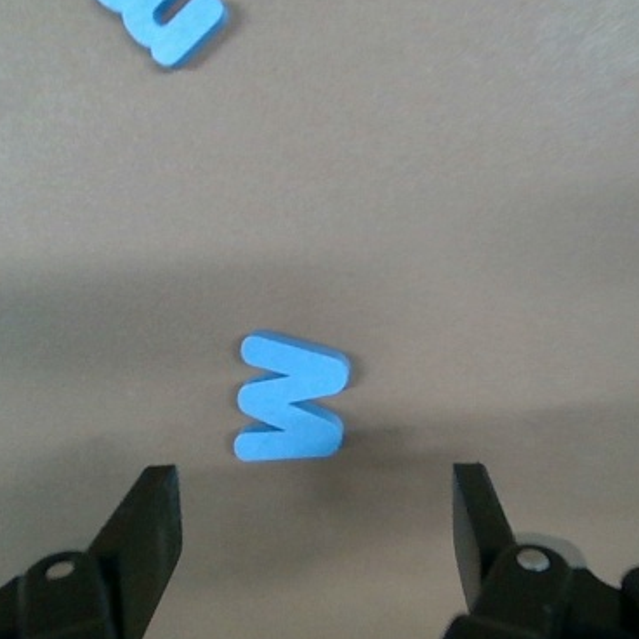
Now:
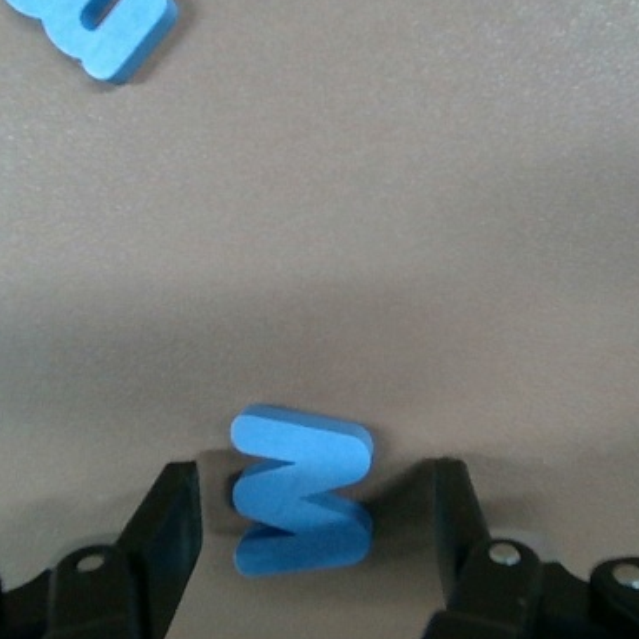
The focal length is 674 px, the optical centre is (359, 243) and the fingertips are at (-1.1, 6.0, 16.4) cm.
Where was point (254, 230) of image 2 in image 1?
[272, 193]
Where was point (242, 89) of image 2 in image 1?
[274, 82]
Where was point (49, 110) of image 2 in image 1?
[117, 83]
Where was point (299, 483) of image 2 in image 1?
[290, 392]
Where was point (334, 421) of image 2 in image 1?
[322, 347]
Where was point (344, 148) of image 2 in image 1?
[348, 137]
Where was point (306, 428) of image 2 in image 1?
[300, 349]
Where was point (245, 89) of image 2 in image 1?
[276, 83]
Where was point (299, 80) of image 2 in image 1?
[319, 80]
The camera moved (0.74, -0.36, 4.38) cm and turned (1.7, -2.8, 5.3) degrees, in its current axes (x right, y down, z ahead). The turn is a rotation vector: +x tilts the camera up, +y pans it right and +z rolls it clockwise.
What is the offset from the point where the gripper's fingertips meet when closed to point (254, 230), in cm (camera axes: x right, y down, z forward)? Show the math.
In image 1: (272, 193)
Lens distortion: small
With the camera's turn undone = (272, 193) rotated by (-1.7, 2.8, -5.3) degrees = (302, 220)
Disparity in x = 302 - 254 = 48 px
Pixels from centre = 302 - 359 = -57 px
Depth = (focal length * move right - pixels from centre * move ahead) / disparity = (674 * 0.74 - (-57) * 4.38) / 48 = (498.76 - (-249.66)) / 48 = 748.42 / 48 = 15.6 cm
Right of the camera = (x - centre x) * depth / focal length = (254 - 359) * 15.6 / 674 = -2.4 cm
Down from the camera = (y - centre y) * depth / focal length = (230 - 243) * 15.6 / 674 = -0.3 cm
Offset = (right, down, depth) - fingertips = (-2.4, -0.3, 15.6) - (-1.1, 6.0, 16.4) = (-1.3, -6.3, -0.8) cm
Is that point where the fingertips would close? no
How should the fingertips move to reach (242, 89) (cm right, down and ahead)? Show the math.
In image 1: (274, 82)
Lens distortion: small
With the camera's turn undone = (274, 82) rotated by (-1.7, 2.8, -5.3) degrees = (294, 111)
Disparity in x = 294 - 242 = 52 px
Pixels from centre = 294 - 359 = -65 px
Depth = (focal length * move right - pixels from centre * move ahead) / disparity = (674 * 0.74 - (-65) * 4.38) / 52 = (498.76 - (-284.7)) / 52 = 783.46 / 52 = 15.1 cm
Right of the camera = (x - centre x) * depth / focal length = (242 - 359) * 15.1 / 674 = -2.6 cm
Down from the camera = (y - centre y) * depth / focal length = (89 - 243) * 15.1 / 674 = -3.5 cm
Offset = (right, down, depth) - fingertips = (-2.6, -3.5, 15.1) - (-1.1, 6.0, 16.4) = (-1.5, -9.5, -1.3) cm
Is that point where the fingertips would close? no
